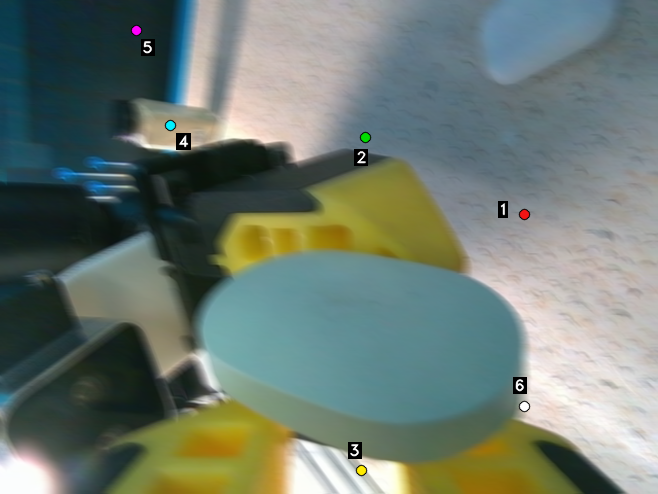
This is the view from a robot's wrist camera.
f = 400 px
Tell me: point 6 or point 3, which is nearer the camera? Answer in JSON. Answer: {"answer": "point 6"}
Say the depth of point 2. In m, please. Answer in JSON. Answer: {"answer_m": 0.305}
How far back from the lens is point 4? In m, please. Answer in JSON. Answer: {"answer_m": 0.434}
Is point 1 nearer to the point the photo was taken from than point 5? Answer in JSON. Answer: {"answer": true}
